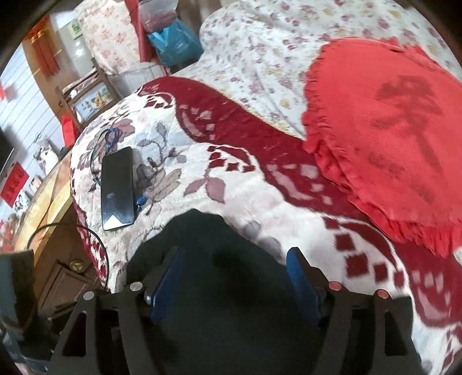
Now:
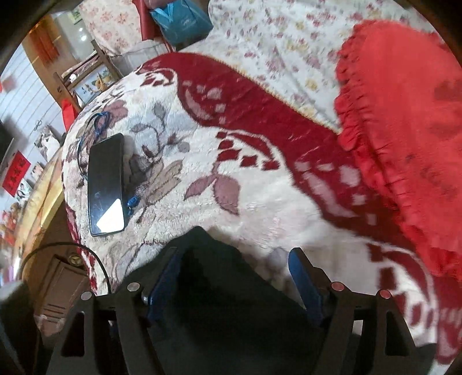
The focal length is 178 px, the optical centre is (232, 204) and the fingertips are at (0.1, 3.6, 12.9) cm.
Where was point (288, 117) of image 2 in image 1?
[264, 132]
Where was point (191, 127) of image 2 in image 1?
[187, 143]
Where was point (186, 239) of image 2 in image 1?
[186, 218]
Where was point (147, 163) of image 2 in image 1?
[152, 172]
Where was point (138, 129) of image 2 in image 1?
[144, 143]
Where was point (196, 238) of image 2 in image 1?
[193, 218]
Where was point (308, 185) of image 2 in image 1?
[275, 179]
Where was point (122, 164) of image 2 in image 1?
[131, 172]
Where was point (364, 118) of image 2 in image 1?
[319, 125]
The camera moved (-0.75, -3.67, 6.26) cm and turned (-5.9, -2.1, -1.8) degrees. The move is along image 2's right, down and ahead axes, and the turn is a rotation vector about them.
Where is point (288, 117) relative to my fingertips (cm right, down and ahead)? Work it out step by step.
In image 1: (264, 132)
Lens distortion: too large to triangulate
Depth by eye ≈ 24.7 cm
Right of the camera ≈ 8.8 cm
Down from the camera ≈ -13.8 cm
Offset = (right, down, depth) - fingertips = (8.8, -13.8, 24.7) - (0.1, 3.6, 12.9) = (8.7, -17.4, 11.8) cm
Would the fingertips close on that exact spot? no
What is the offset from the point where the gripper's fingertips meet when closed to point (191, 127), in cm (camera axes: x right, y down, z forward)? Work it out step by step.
In image 1: (187, 143)
Lens distortion: small
Without the rotation = (187, 143) rotated by (5.9, 2.1, 1.8) degrees = (194, 121)
Disparity in y = 121 - 127 = -6 px, too small to triangulate
Depth by eye ≈ 27.1 cm
Right of the camera ≈ -6.9 cm
Down from the camera ≈ -12.9 cm
Offset = (right, down, depth) - fingertips = (-6.9, -12.9, 27.1) - (0.1, 3.6, 12.9) = (-7.0, -16.5, 14.2) cm
Would the fingertips close on that exact spot? no
